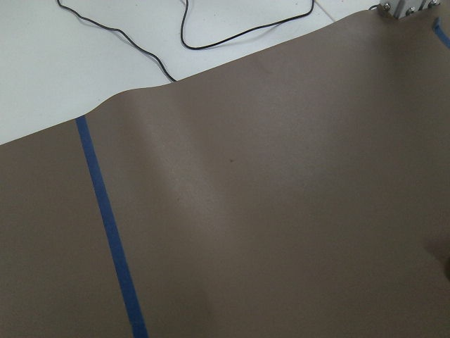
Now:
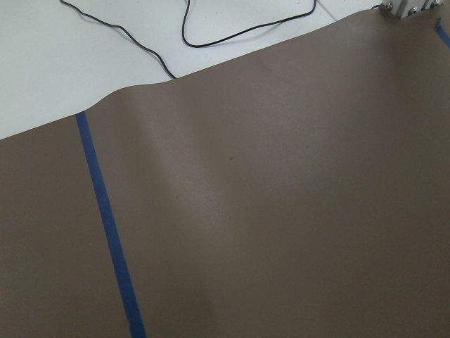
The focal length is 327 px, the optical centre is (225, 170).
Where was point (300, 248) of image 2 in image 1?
[301, 249]
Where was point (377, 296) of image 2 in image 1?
[378, 297]
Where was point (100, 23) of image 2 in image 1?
[99, 27]
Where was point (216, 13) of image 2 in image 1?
[214, 15]
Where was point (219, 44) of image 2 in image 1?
[218, 46]
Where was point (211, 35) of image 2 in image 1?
[210, 37]
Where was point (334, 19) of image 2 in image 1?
[332, 20]
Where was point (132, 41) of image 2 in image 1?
[131, 45]
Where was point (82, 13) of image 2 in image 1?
[81, 17]
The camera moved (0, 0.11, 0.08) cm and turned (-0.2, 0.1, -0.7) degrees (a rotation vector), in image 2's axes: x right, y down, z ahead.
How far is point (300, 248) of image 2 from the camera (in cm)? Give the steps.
Match in image 1: (301, 249)
Lens distortion: small
Without the rotation = (301, 249) rotated by (0.2, -0.1, 0.7) degrees = (299, 249)
Shift in x = 299 - 300 = -1 px, too small to triangulate
Depth ≈ 26.1 cm
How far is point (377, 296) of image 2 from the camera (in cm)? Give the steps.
Match in image 1: (378, 297)
Lens distortion: small
Without the rotation = (378, 297) rotated by (0.2, -0.1, 0.7) degrees = (376, 297)
Shift in x = 376 - 377 = -1 px, too small to triangulate
Depth ≈ 24.0 cm
